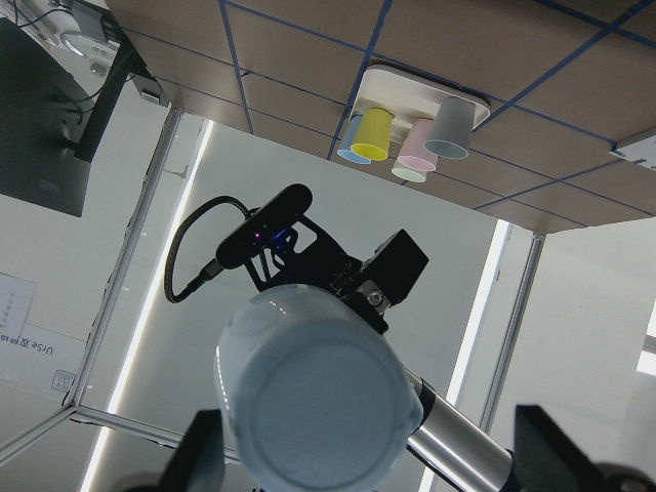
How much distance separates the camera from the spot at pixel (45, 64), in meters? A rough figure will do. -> About 1.02 meters
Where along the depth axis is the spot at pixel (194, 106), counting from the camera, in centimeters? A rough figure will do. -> About 133 centimeters
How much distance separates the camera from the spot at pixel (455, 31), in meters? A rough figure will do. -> About 0.62 meters
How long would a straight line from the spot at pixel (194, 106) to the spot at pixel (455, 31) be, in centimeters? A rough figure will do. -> About 90 centimeters
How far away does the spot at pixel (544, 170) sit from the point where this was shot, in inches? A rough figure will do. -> About 39 inches
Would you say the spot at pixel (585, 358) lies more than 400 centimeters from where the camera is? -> No
